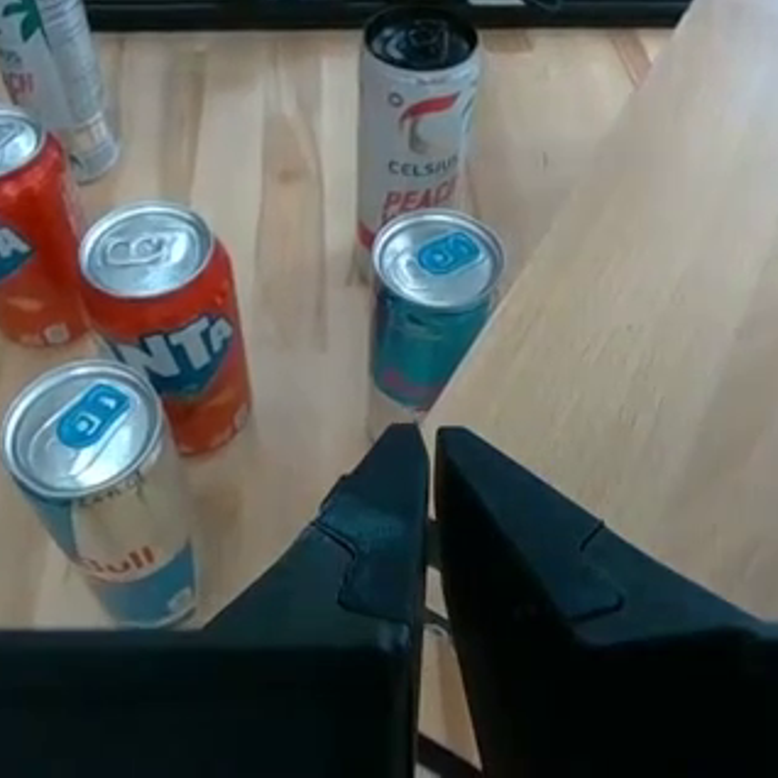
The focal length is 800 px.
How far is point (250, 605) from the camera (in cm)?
6.1
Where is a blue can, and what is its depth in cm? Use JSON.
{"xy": [436, 253], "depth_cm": 31.3}
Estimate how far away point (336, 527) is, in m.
0.07
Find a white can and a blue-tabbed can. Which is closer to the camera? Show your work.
White can: at (419, 67), depth ≈ 35.6 cm
Blue-tabbed can: at (89, 456), depth ≈ 25.3 cm
Depths: 25.3 < 35.6
Answer: blue-tabbed can
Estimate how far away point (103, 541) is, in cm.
26.8
